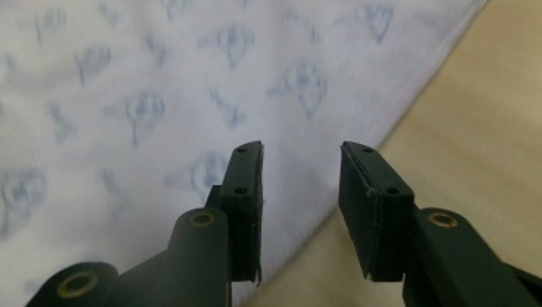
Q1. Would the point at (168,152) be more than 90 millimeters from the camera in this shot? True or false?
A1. true

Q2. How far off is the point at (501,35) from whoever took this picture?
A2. The camera is 18 centimeters from the point at (501,35).

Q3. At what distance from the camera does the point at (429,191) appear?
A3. Estimated at 14 centimeters.

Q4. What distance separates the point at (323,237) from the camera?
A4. It's about 14 centimeters away.

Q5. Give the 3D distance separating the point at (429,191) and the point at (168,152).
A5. About 13 centimeters.

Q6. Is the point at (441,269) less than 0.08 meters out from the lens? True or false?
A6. true

